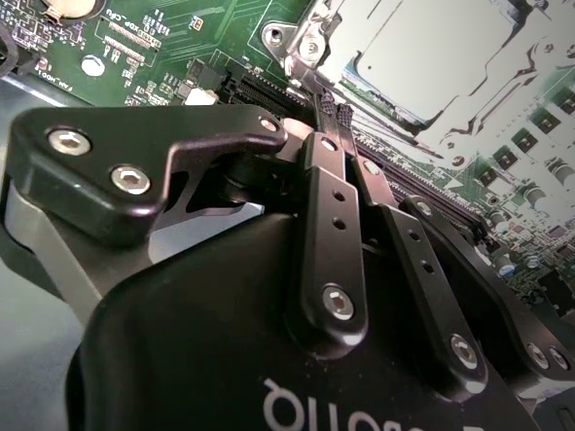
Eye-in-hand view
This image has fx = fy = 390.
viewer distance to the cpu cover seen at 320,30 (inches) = 5
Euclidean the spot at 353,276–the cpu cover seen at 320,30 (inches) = 4
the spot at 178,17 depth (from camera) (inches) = 5
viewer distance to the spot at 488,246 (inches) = 7
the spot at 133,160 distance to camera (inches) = 3
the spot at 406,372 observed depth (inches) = 3
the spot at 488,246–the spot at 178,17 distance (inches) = 6
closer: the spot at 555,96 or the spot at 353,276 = spot at 353,276
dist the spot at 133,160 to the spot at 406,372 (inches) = 3
